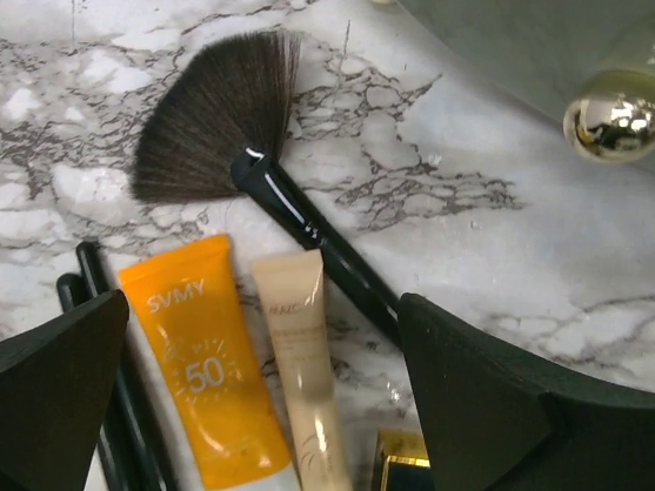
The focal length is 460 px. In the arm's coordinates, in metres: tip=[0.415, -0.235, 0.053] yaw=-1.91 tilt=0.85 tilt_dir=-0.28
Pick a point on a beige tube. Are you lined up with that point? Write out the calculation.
Beige tube: at (287, 280)
Spot straight below the gripper: (268, 294)
Error right in the picture ≈ 0.007 m
Error up in the picture ≈ 0.006 m
Picture right, in the arm's axes = (cos(yaw), sin(yaw)) = (cos(-1.91), sin(-1.91)) = (-0.333, -0.943)
Picture up, in the arm's axes = (-sin(yaw), cos(yaw)) = (0.943, -0.333)
Move = error right * picture right + error up * picture up = 0.007 * (-0.333, -0.943) + 0.006 * (0.943, -0.333) = (0.003, -0.009) m
Goal = tip + move = (0.415, -0.235) + (0.003, -0.009) = (0.418, -0.244) m
Length of the move = sqrt(0.003^2 + (-0.009)^2) = 0.009 m
Lined up (within 0.02 m)? 0.009 < 0.02, so yes
